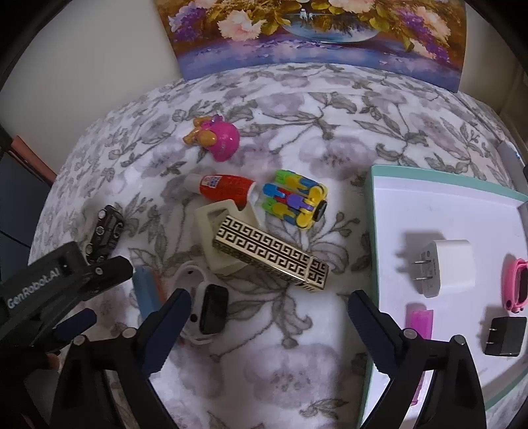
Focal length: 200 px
- For my lab report, what is the width of the gold-and-black patterned box near (x=237, y=239), in mm?
- Approximately 22 mm
- How far off is the gold-and-black patterned box near (x=237, y=239) from the red glue bottle near (x=215, y=186), in mm?
- Approximately 67 mm
- Next: overall length of the gold-and-black patterned box near (x=237, y=239). (Unit: mm)
- Approximately 78 mm
- Do you think the red glue bottle near (x=215, y=186) or the gold-and-black patterned box near (x=237, y=239) is closer to the camera?
- The gold-and-black patterned box
